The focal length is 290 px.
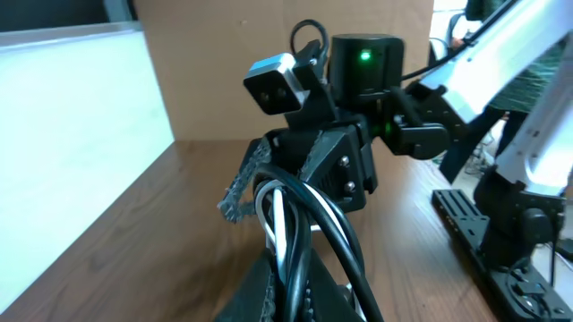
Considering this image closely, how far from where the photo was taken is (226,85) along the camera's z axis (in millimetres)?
896

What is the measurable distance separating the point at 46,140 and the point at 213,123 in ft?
1.595

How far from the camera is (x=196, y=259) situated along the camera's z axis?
1.697ft

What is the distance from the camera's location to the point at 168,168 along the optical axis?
834mm

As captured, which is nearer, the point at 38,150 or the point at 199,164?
the point at 38,150

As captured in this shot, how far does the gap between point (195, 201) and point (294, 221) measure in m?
0.630

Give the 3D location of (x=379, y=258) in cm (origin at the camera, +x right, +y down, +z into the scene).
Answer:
(15.5, 16.6, 49.7)

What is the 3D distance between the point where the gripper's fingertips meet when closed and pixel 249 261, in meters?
0.441

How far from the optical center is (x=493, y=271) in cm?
42.7

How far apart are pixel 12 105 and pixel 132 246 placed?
30.8 cm

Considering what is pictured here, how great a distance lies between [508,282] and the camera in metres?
0.408

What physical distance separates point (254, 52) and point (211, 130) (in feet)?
0.971

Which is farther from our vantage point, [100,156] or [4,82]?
[100,156]

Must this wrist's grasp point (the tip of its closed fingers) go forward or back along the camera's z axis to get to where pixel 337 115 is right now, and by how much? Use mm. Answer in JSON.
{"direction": "forward", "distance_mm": 161}

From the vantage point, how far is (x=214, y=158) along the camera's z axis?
87.6cm

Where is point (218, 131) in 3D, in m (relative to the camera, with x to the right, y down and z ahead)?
(-0.233, -0.101, 0.975)

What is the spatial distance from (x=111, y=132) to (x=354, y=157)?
0.686 meters

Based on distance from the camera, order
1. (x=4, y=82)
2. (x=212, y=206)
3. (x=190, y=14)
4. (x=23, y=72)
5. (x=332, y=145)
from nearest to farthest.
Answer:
(x=332, y=145), (x=4, y=82), (x=23, y=72), (x=212, y=206), (x=190, y=14)

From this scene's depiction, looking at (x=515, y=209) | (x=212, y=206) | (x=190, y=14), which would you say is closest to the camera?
(x=515, y=209)

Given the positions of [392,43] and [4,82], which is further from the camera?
[4,82]

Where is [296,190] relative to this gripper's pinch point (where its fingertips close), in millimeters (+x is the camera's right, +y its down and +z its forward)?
(4, -24, 2)

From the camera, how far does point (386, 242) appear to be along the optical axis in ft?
1.733

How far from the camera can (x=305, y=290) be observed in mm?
75

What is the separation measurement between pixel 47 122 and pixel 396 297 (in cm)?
67.1

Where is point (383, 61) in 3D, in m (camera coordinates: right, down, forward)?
(0.087, -0.092, 0.266)

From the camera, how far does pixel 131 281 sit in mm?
483

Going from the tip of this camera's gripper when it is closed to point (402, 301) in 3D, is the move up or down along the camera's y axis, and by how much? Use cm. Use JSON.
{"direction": "down", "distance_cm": 17.1}
